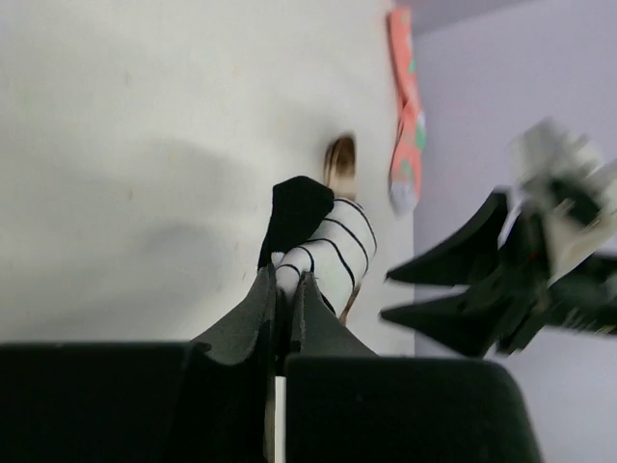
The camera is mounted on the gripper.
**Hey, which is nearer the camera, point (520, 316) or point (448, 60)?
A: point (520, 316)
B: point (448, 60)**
A: point (520, 316)

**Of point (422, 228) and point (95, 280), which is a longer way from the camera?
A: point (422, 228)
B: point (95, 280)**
A: point (422, 228)

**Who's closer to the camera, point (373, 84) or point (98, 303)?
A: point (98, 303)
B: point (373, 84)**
A: point (98, 303)

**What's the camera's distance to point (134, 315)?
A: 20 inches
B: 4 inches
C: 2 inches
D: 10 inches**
D: 10 inches

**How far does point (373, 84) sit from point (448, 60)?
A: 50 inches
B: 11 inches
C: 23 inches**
B: 11 inches

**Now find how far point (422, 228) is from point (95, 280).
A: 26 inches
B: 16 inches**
A: 26 inches

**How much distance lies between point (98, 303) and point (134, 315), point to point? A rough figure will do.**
1 inch

